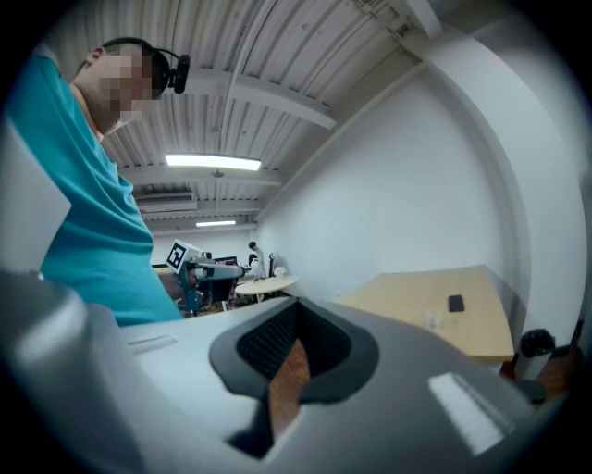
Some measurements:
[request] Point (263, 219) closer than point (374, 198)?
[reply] No
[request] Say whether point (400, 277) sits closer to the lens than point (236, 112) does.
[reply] Yes
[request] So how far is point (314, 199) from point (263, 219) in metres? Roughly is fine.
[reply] About 2.6 metres
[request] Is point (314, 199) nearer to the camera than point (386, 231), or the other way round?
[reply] Point (386, 231)
